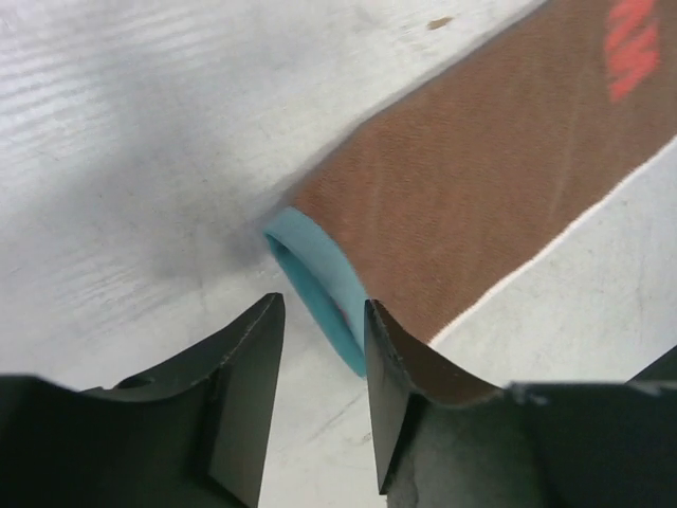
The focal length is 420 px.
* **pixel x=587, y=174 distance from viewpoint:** 25.3 centimeters.
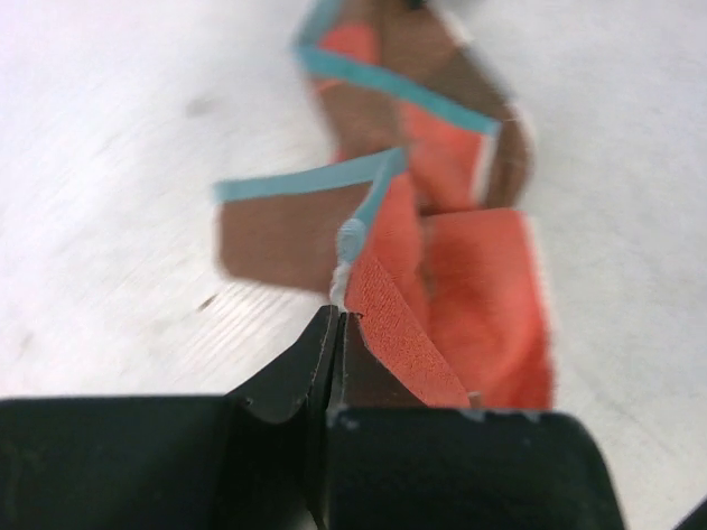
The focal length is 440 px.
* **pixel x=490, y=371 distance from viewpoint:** 25.9 centimeters.
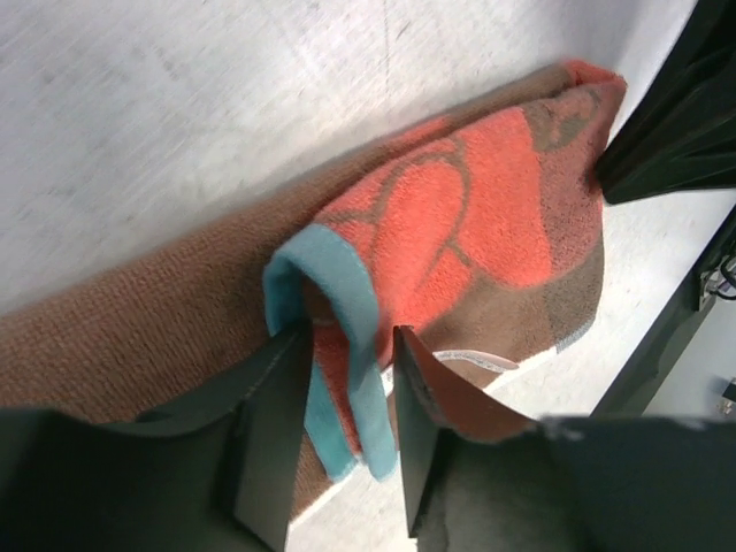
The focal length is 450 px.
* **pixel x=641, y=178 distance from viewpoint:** 19.0 centimeters.
